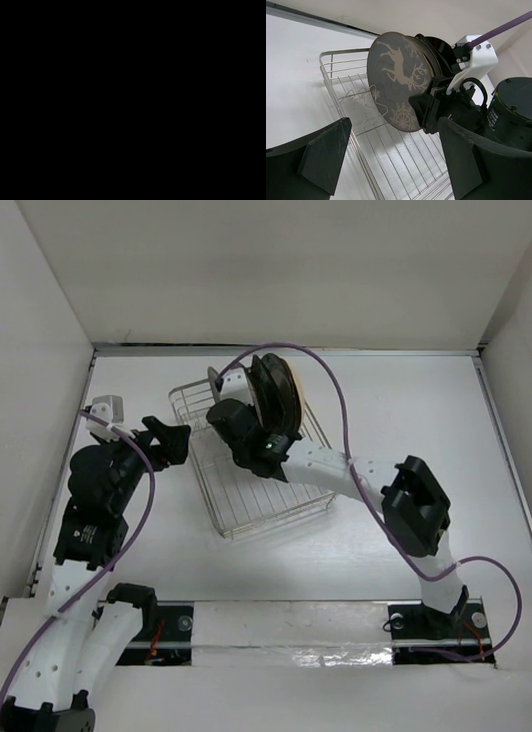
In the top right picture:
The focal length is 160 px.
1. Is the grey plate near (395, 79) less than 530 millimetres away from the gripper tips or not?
Yes
